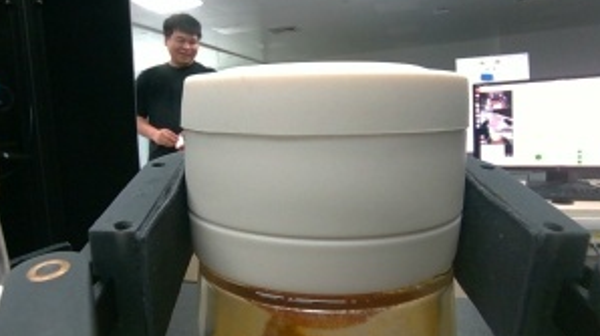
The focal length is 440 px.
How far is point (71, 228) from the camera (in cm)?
139.9
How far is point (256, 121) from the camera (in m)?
0.072
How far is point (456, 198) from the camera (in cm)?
8.3
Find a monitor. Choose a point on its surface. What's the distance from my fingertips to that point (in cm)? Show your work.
Where the fingertips would meet: pixel (314, 176), depth: about 11.2 cm
Monitor: pixel (556, 125), depth: about 152.2 cm
Forward = object depth - fingertip depth = 152.2 - 11.2 = 141.0 cm
Right of the fingertips: about 95.9 cm
Down from the fingertips: about -9.4 cm
Straight-line distance = sqrt(forward^2 + right^2 + down^2) = sqrt(141.0^2 + 95.9^2 + (-9.4)^2) = 170.8 cm
